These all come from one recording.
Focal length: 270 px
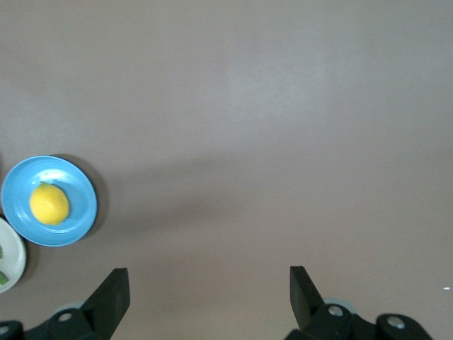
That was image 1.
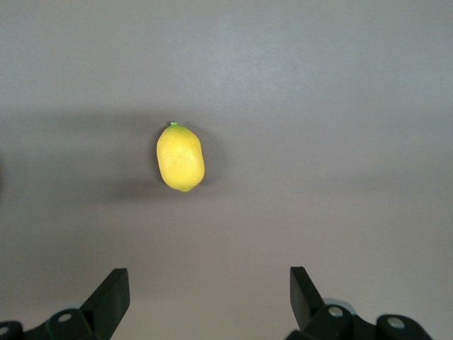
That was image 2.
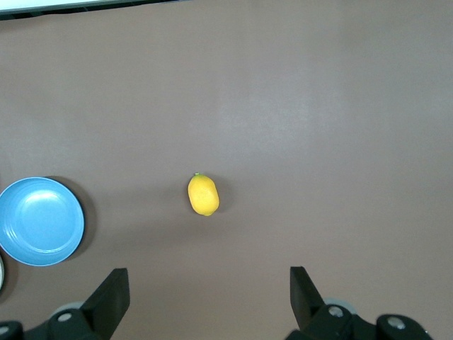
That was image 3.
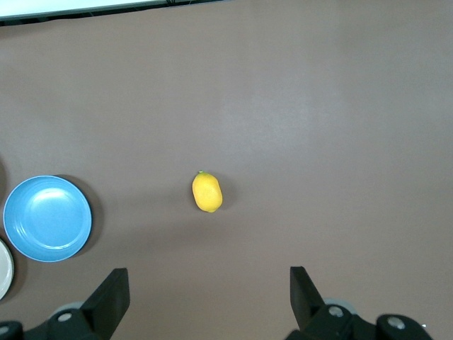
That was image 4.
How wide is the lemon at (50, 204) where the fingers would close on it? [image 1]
0.080 m

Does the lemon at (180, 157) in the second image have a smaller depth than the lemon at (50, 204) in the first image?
yes

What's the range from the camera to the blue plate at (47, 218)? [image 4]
0.622 m

